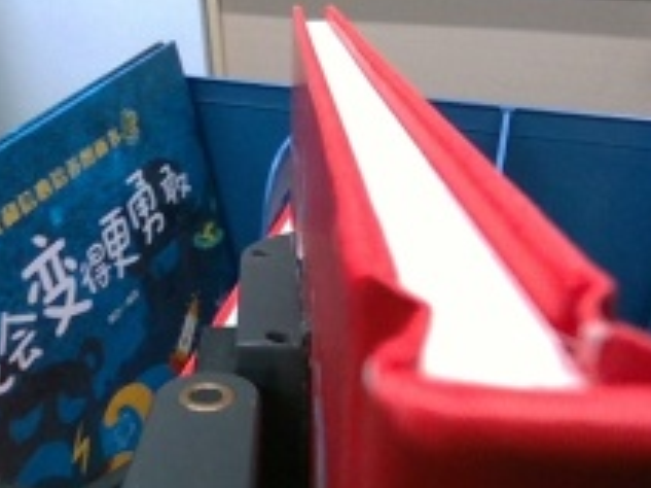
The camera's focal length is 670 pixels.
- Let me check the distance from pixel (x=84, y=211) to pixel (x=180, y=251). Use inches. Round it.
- 3 inches.
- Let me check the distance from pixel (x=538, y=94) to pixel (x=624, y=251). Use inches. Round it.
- 46 inches.
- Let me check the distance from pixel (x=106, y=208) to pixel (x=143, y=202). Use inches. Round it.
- 1 inch.
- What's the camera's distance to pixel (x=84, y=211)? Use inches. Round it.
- 10 inches.
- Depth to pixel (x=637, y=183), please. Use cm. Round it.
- 30 centimetres.
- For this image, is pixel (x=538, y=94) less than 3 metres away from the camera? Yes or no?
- Yes.
